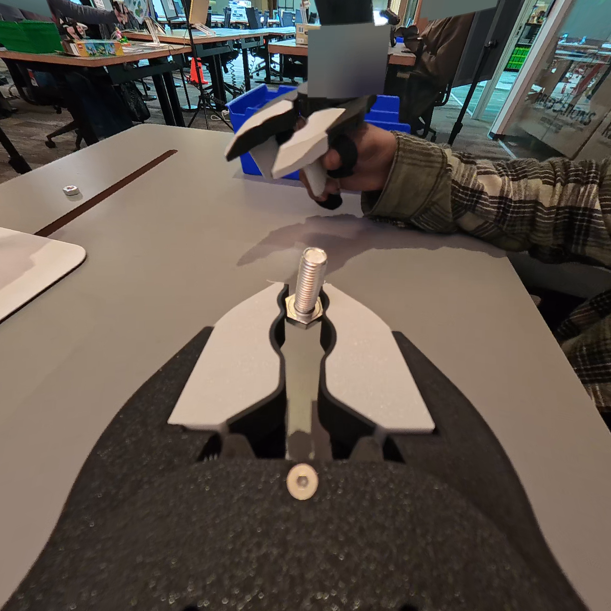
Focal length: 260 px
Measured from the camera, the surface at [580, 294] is 0.367 m away.
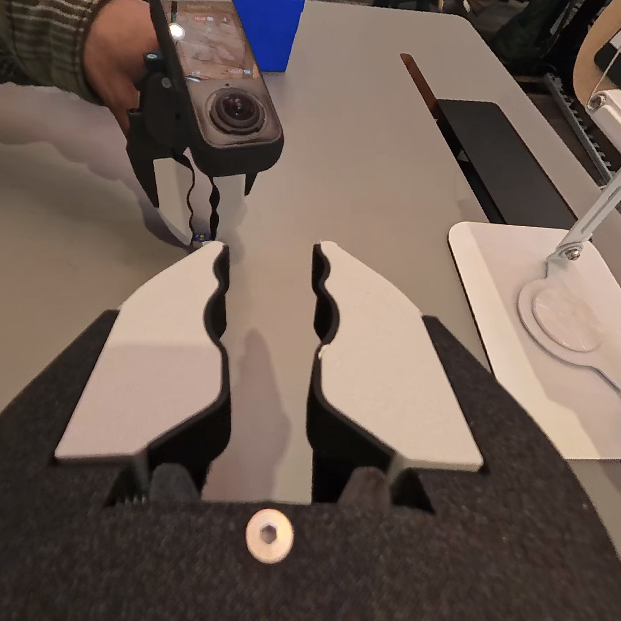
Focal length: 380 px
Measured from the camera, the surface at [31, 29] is 0.224 m away.
